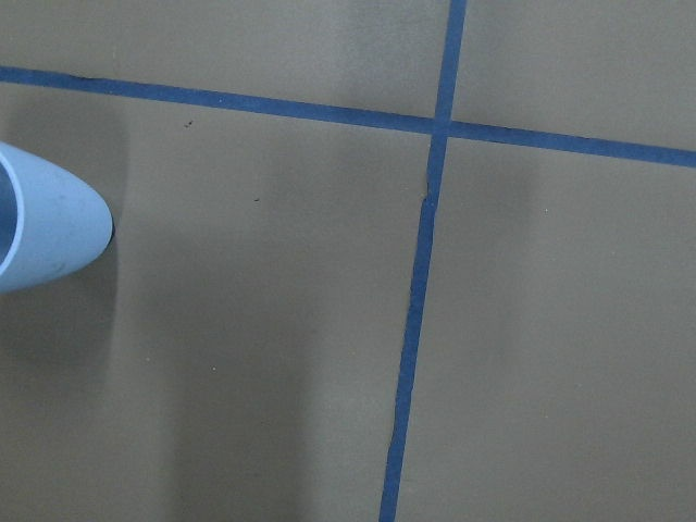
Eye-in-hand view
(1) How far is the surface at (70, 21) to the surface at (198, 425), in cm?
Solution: 27.4 centimeters
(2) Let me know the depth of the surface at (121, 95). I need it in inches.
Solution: 12.7 inches
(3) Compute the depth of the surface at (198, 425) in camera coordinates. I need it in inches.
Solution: 12.9 inches
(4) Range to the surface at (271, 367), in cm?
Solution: 32.5 centimeters
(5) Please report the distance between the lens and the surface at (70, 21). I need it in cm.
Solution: 32.2 centimeters
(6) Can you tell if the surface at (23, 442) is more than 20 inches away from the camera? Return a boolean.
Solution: false
